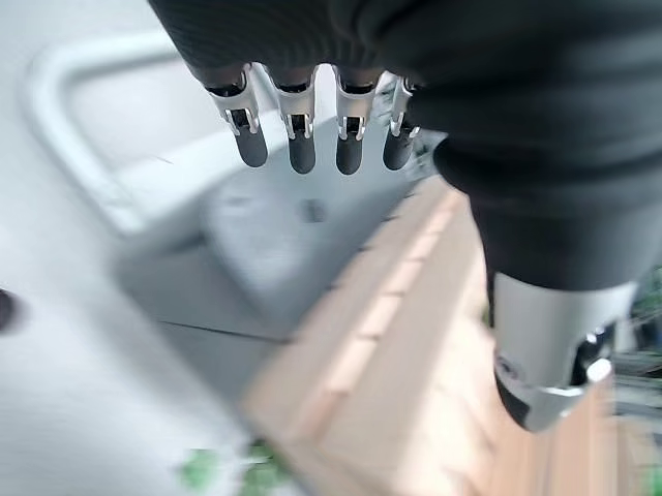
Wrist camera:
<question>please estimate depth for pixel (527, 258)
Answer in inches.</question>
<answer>2.9</answer>
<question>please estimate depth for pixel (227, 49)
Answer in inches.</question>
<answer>3.2</answer>
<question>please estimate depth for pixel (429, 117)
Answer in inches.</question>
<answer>2.6</answer>
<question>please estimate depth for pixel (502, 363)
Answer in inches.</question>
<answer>4.3</answer>
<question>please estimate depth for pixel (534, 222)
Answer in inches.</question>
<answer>2.6</answer>
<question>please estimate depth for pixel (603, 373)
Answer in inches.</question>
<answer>3.8</answer>
